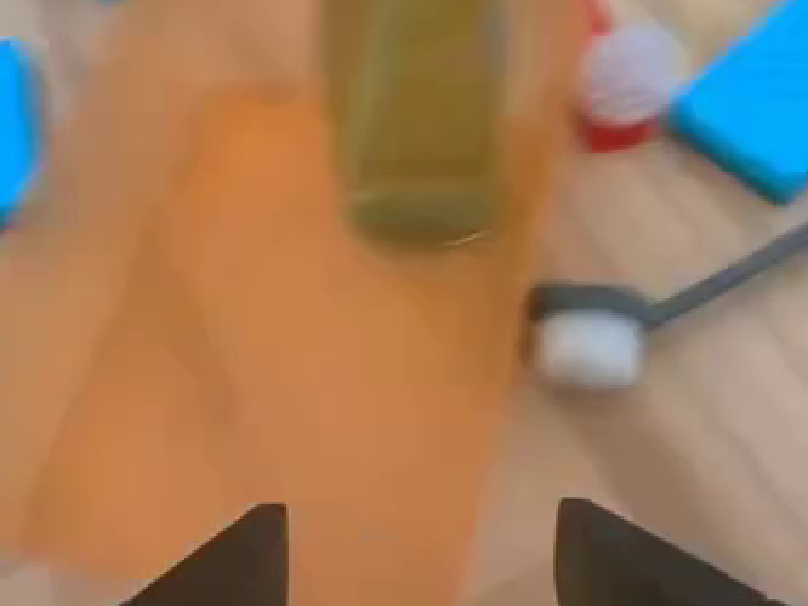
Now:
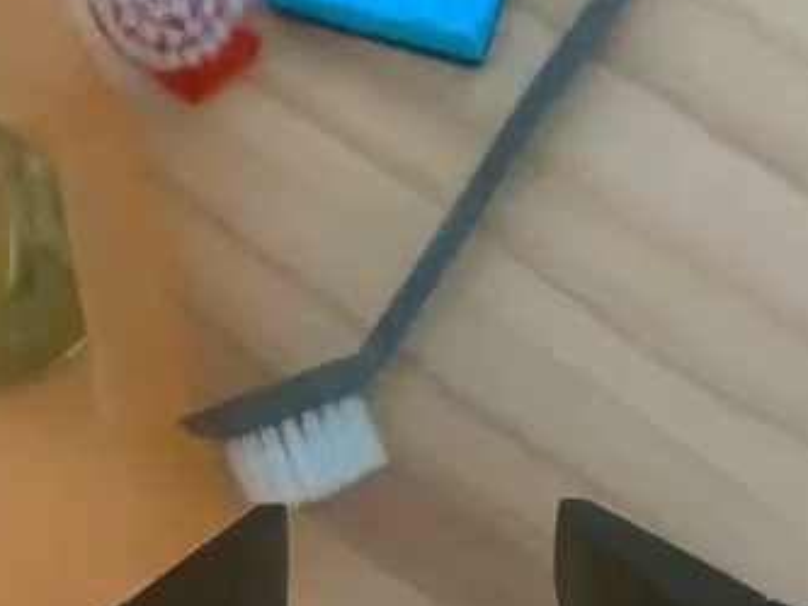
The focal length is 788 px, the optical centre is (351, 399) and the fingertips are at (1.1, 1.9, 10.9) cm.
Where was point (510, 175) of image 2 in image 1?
[773, 268]
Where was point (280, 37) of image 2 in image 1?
[663, 141]
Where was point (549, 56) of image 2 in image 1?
out of view
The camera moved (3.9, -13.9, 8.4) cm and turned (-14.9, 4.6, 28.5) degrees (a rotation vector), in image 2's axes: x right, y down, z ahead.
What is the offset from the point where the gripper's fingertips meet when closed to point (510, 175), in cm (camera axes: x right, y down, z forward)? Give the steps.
Same point in image 1: (773, 268)
Lens distortion: small
With the camera's turn undone = (773, 268) rotated by (14.9, -4.6, -28.5) degrees = (567, -133)
Shift in y = -133 − 175 = -308 px
Pixels from centre = -133 − 399 = -532 px
Depth = (focal length × move down − pixels from centre × move ahead) ÷ shift = (788 × (-13.9) − (-532) × 8.4) ÷ (-308) = (-10953.2 − (-4468.8)) ÷ (-308) = -6484.4 ÷ (-308) = 21.1 cm
Right of the camera = (x − centre x) × depth ÷ focal length = (510 − 351) × 21.1 ÷ 788 = 4.3 cm
Down from the camera = (y − centre y) × depth ÷ focal length = (175 − 399) × 21.1 ÷ 788 = -6.0 cm
Offset = (right, down, depth) − fingertips = (4.3, -6.0, 21.1) − (1.1, 1.9, 10.9) = (3.2, -7.9, 10.2) cm
Would closing now pinch that exact spot? no
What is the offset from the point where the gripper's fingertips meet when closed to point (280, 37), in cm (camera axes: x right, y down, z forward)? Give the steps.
Same point in image 1: (663, 141)
Lens distortion: small
With the camera's turn undone = (663, 141) rotated by (14.9, -4.6, -28.5) degrees = (402, -222)
Shift in y = -222 − 37 = -259 px
Pixels from centre = -222 − 399 = -621 px
Depth = (focal length × move down − pixels from centre × move ahead) ÷ shift = (788 × (-13.9) − (-621) × 8.4) ÷ (-259) = (-10953.2 − (-5216.4)) ÷ (-259) = -5736.8 ÷ (-259) = 22.1 cm
Right of the camera = (x − centre x) × depth ÷ focal length = (280 − 351) × 22.1 ÷ 788 = -2.0 cm
Down from the camera = (y − centre y) × depth ÷ focal length = (37 − 399) × 22.1 ÷ 788 = -10.2 cm
Offset = (right, down, depth) − fingertips = (-2.0, -10.2, 22.1) − (1.1, 1.9, 10.9) = (-3.1, -12.1, 11.2) cm
Would closing now pinch that exact spot? no
